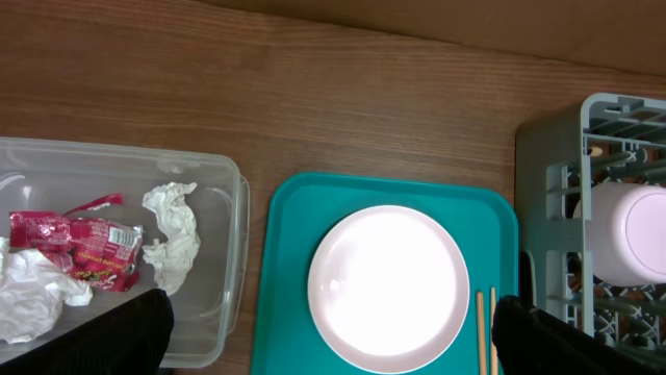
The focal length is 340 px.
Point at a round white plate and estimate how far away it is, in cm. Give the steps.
Location: (389, 280)
Endpoints: (308, 289), (468, 289)
Span in pixels = 468 − 308 = 160 px
Actual span ≈ 18.6 cm
Depth = focal length × actual span ÷ span in pixels = 340 × 18.6 ÷ 160 = 39.5 cm
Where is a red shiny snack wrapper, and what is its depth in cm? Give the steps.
Location: (88, 245)
Endpoints: (67, 273), (80, 218)
Span in pixels = √((80 − 67)² + (273 − 218)²) = 57 px
Actual span ≈ 5.9 cm
Depth = focal length × actual span ÷ span in pixels = 340 × 5.9 ÷ 57 = 35.2 cm
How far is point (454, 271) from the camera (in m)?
0.400
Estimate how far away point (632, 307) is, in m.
0.330
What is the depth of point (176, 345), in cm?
37.4
